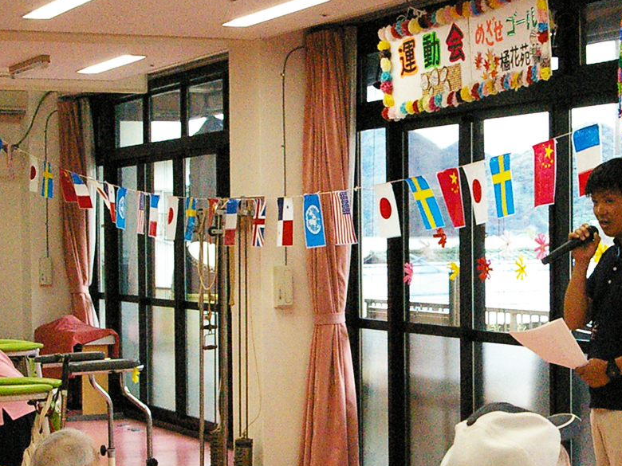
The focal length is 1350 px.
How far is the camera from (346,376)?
8216 millimetres

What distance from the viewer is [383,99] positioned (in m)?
7.93

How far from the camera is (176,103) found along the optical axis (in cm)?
1090

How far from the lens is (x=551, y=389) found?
6613 mm

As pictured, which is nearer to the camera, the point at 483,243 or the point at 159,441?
the point at 483,243

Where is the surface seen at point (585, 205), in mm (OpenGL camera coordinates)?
(1294, 134, -6292)

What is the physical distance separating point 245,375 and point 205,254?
2.98 feet

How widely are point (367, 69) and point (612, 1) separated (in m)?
2.31

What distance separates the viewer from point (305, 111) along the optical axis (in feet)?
27.9

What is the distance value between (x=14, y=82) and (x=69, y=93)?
1.75 meters

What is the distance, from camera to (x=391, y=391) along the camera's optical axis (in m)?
8.11

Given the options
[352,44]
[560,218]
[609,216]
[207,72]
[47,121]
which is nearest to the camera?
[609,216]

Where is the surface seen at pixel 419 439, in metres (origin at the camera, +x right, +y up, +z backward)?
(0.64, -1.22, -7.90)

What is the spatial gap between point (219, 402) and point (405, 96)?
2629mm

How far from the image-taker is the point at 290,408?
8.56 meters

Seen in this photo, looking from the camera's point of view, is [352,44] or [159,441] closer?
[352,44]

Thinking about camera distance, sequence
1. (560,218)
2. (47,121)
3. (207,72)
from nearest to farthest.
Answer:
(560,218), (207,72), (47,121)

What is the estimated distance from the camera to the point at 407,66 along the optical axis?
7.29 meters

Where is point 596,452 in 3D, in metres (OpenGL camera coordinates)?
(1.06, -0.82, -4.93)

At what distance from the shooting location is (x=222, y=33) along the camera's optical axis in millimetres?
8222

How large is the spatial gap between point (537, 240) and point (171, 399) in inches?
213

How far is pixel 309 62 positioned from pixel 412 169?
3.29 feet

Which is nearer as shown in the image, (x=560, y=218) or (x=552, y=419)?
(x=552, y=419)
